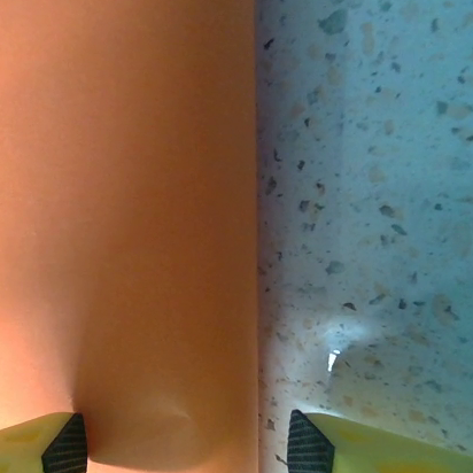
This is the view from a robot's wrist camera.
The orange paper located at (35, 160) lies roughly 6 cm from the fingertips.
